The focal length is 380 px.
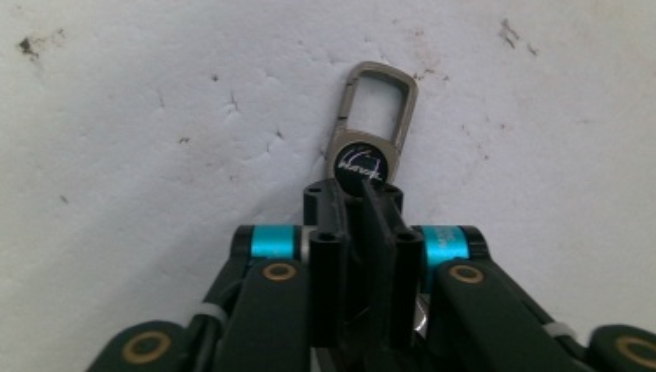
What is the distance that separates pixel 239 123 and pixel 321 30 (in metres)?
0.039

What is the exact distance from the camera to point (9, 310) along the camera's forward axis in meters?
0.100

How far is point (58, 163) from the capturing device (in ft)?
0.341

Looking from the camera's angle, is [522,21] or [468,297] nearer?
[468,297]

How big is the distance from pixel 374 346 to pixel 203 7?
105mm

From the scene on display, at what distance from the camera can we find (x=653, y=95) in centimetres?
13.6

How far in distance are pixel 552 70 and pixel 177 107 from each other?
0.122 m

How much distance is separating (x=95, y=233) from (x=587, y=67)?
16.6 centimetres

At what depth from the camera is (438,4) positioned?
12.5 cm

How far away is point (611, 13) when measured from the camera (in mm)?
135

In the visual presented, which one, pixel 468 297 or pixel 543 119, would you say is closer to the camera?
pixel 468 297

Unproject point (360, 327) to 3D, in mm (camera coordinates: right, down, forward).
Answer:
(7, 33, 88)

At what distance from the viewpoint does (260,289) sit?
0.215 feet

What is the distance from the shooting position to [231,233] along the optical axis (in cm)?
11.1

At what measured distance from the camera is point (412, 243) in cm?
7.5

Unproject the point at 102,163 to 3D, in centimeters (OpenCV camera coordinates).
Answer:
(-6.5, -0.7, 10.6)

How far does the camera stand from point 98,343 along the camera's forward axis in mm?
104

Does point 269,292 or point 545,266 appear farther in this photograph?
point 545,266

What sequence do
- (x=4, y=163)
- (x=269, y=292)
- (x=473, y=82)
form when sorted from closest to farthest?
(x=269, y=292) < (x=4, y=163) < (x=473, y=82)

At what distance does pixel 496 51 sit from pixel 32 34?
0.141 meters

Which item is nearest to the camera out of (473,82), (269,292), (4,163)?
(269,292)

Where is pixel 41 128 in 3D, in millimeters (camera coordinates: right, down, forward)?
(-81, -16, 104)

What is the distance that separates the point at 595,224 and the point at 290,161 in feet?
0.344
